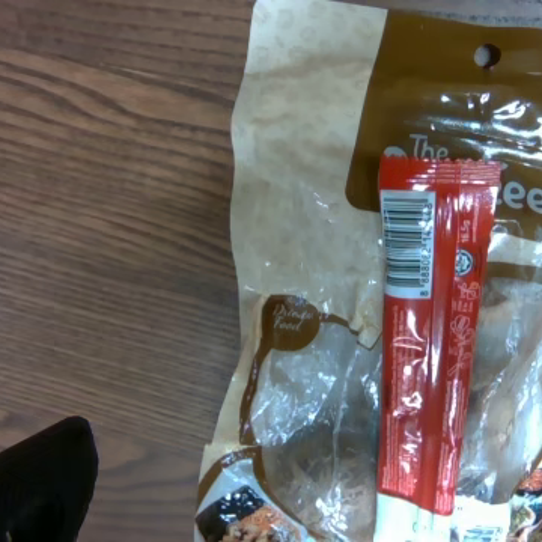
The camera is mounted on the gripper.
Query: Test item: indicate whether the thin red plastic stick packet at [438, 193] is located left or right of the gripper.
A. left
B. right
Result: B. right
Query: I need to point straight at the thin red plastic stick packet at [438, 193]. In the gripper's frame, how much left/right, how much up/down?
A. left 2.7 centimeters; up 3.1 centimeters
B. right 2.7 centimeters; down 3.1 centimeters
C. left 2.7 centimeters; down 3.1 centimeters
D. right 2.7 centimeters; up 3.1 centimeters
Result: D. right 2.7 centimeters; up 3.1 centimeters
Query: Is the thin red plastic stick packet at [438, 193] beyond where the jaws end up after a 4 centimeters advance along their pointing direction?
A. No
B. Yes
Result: B. Yes
